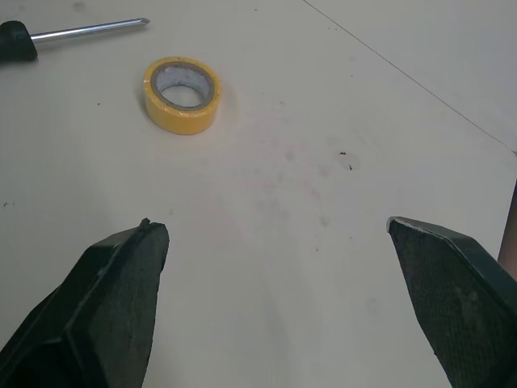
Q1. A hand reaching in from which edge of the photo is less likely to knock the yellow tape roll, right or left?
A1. right

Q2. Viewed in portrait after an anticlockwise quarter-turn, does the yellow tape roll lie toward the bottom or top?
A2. bottom

